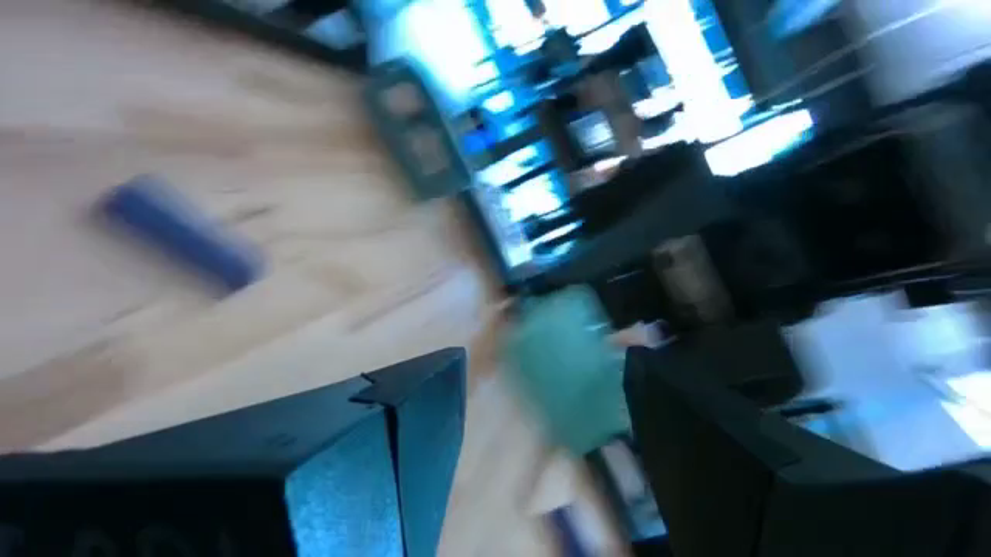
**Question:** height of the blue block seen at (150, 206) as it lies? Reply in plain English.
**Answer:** Its top is 2.4 cm up.

